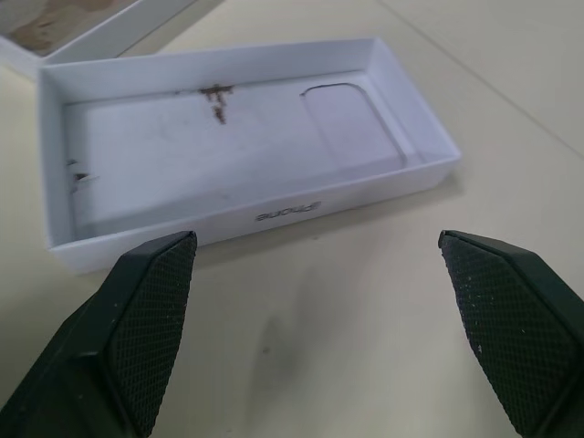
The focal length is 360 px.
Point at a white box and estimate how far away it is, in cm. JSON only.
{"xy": [247, 146], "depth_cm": 20.2}
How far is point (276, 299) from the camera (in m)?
0.16
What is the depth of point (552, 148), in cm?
25.2
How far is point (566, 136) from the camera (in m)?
0.26
